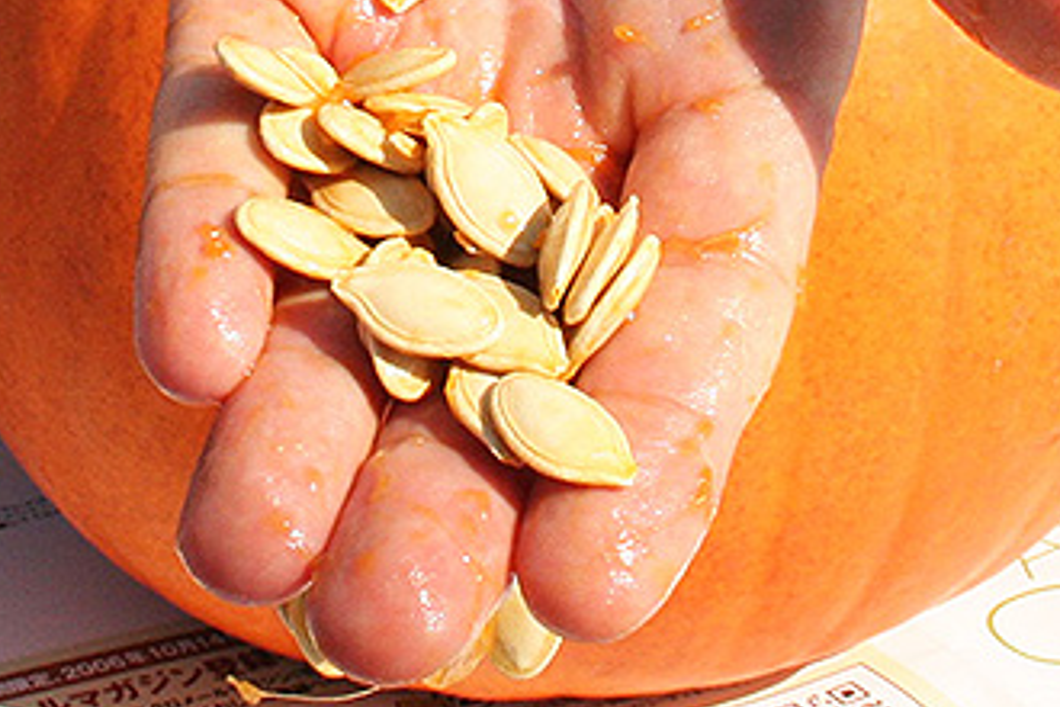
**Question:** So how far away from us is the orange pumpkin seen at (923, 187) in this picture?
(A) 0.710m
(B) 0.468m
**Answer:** (B) 0.468m

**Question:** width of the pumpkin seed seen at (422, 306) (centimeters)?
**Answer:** 1.2cm

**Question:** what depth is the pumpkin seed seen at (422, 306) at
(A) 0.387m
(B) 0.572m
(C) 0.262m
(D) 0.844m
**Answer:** (A) 0.387m

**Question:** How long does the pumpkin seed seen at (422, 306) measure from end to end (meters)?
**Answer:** 0.022m

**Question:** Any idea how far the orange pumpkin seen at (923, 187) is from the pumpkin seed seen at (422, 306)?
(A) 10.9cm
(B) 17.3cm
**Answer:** (A) 10.9cm

